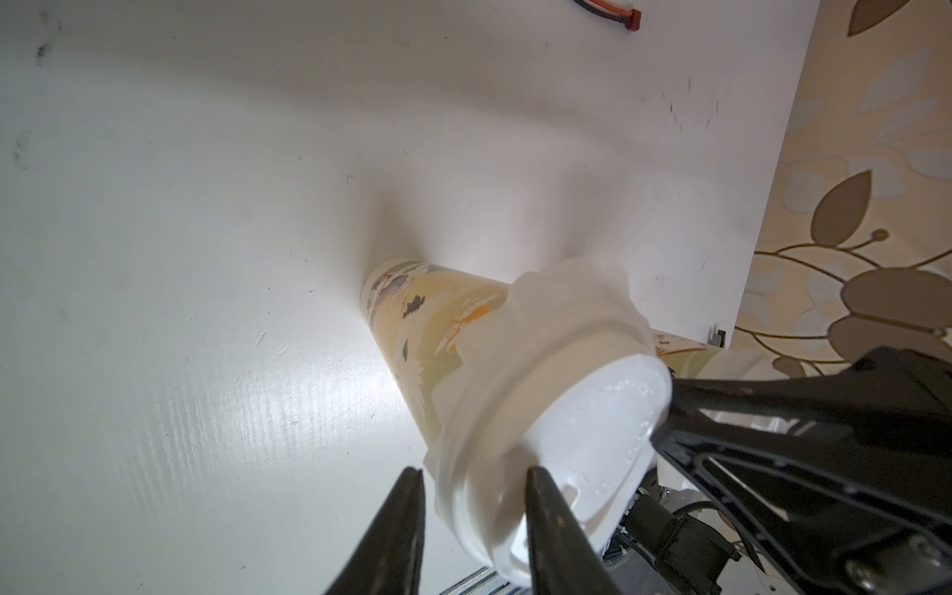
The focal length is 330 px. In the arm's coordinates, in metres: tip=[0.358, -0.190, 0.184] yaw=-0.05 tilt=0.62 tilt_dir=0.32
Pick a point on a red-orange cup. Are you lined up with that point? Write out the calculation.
Red-orange cup: at (437, 330)
Spot straight below the gripper: (476, 485)
Gap right in the image ≈ 0.014 m (measured parallel to the ground, though from here the point appears left of the landing spot)
Gap up in the image ≈ 0.026 m
Image right, in the arm's axes = (cos(yaw), sin(yaw)) = (cos(-0.05), sin(-0.05)) = (0.999, -0.050)
Image up, in the arm's axes = (-sin(yaw), cos(yaw)) = (0.050, 0.999)
Move = gap right × image right + gap up × image up = 0.014 × (0.999, -0.050) + 0.026 × (0.050, 0.999) = (0.015, 0.025) m
Goal = tip + move = (0.358, -0.190) + (0.015, 0.025) = (0.373, -0.165) m
Length of the move = √(0.015² + 0.025²) = 0.029 m
Lined up (within 0.02 m)? 0.029 ≥ 0.02, so no
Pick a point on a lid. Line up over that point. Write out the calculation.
Lid: at (582, 427)
Spot straight below the gripper: (476, 485)
Gap right in the image ≈ 0.034 m
Gap up in the image ≈ 0.010 m
Image right, in the arm's axes = (cos(yaw), sin(yaw)) = (cos(-0.05), sin(-0.05)) = (0.999, -0.050)
Image up, in the arm's axes = (-sin(yaw), cos(yaw)) = (0.050, 0.999)
Move = gap right × image right + gap up × image up = 0.034 × (0.999, -0.050) + 0.010 × (0.050, 0.999) = (0.034, 0.008) m
Goal = tip + move = (0.358, -0.190) + (0.034, 0.008) = (0.392, -0.182) m
Length of the move = √(0.034² + 0.008²) = 0.035 m
Lined up before moving (within 0.02 m)? 0.035 ≥ 0.02, so no
